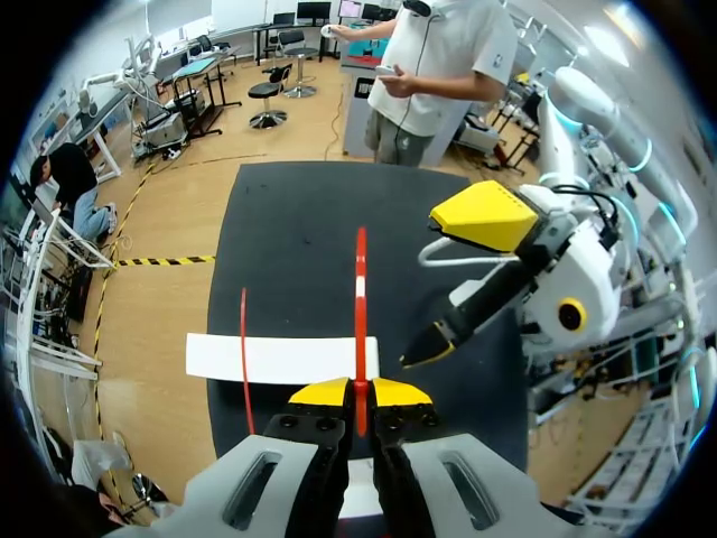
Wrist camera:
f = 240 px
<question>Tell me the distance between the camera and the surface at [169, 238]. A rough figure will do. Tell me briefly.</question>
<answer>About 46 inches from the camera.</answer>
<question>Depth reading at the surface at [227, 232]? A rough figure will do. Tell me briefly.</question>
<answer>Somewhere near 18 inches.</answer>
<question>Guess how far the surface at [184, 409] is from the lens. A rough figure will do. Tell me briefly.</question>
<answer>The surface at [184, 409] sits about 33 inches away.</answer>
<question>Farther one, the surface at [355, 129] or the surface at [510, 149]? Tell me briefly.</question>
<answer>It would be the surface at [510, 149].</answer>
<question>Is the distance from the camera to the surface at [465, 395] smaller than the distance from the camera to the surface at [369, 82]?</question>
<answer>Yes</answer>
